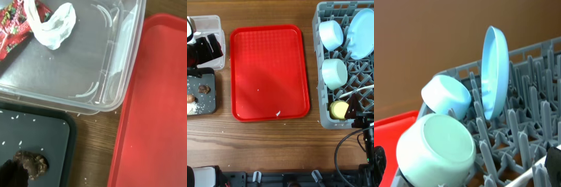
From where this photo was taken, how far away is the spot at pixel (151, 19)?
approximately 12.8 inches
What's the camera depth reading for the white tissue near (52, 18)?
approximately 11.5 inches
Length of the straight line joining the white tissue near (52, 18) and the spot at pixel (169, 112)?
approximately 8.6 inches
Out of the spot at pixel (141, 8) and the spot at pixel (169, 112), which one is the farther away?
the spot at pixel (169, 112)
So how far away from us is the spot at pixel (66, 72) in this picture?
approximately 12.3 inches
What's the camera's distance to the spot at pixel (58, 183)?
approximately 11.6 inches
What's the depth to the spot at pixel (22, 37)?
approximately 11.7 inches
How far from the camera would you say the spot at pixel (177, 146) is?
approximately 12.4 inches
